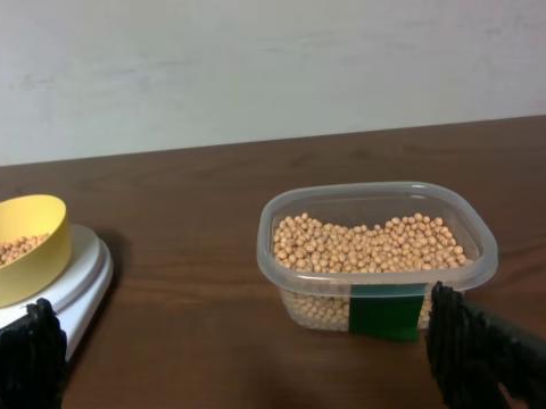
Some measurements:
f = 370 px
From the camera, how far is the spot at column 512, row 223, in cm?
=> About 38.5 centimetres
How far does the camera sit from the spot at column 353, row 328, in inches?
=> About 11.1 inches
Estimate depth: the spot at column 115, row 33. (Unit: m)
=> About 0.525 metres
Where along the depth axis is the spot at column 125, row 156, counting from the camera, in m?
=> About 0.625 metres
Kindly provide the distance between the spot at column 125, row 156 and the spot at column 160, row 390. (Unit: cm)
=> About 46.3 centimetres
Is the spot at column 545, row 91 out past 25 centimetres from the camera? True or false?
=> True
